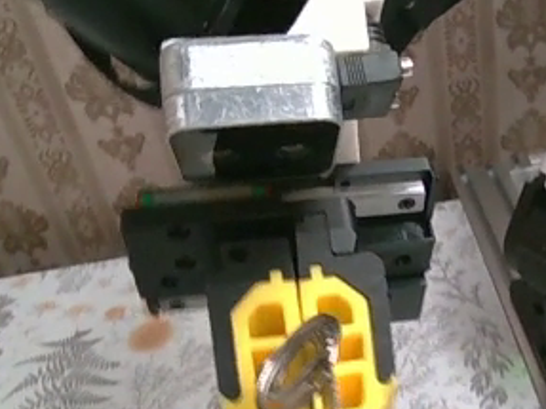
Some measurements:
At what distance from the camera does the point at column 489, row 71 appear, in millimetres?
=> 738 millimetres, roughly.
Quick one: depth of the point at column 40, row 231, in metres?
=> 0.844 metres, roughly.
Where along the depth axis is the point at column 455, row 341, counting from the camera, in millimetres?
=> I'd estimate 577 millimetres.
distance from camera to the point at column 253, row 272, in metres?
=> I'd say 0.223 metres.
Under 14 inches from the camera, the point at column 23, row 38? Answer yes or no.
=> no
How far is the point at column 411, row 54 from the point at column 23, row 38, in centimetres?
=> approx 36.2 centimetres
